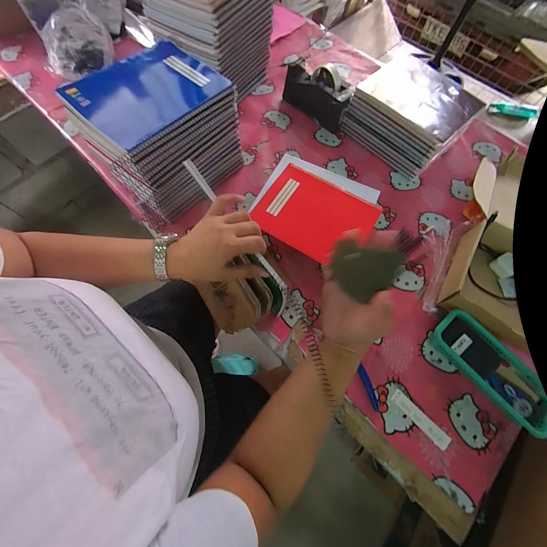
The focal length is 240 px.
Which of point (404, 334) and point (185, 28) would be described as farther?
point (185, 28)

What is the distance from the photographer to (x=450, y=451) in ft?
1.382

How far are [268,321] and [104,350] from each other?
0.304 m

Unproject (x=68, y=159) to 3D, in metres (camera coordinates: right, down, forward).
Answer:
(-0.948, -0.527, 1.130)

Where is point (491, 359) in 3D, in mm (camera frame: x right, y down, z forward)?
(397, 158, 445)

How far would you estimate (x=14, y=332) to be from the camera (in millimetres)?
188

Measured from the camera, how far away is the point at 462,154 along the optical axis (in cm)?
67.0

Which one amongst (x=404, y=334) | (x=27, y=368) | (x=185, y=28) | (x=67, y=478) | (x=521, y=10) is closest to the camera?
(x=67, y=478)

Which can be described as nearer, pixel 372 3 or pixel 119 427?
pixel 119 427

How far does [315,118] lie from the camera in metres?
0.697

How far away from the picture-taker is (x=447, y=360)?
18.63 inches

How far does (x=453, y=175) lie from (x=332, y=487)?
4.049ft

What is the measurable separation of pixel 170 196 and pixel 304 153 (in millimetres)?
367

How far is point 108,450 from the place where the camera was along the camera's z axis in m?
0.171

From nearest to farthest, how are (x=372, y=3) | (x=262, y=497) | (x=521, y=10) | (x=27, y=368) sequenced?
(x=27, y=368) < (x=262, y=497) < (x=372, y=3) < (x=521, y=10)

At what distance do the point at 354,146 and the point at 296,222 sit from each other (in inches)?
12.68

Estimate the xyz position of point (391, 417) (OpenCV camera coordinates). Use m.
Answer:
(0.211, 0.256, 0.435)

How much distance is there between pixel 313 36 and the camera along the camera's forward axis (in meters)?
0.832

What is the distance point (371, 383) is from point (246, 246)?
0.357 meters

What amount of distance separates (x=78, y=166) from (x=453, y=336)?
5.148 feet

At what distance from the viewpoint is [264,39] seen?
673mm

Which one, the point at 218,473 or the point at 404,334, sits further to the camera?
the point at 404,334

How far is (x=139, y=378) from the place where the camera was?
22.5 centimetres
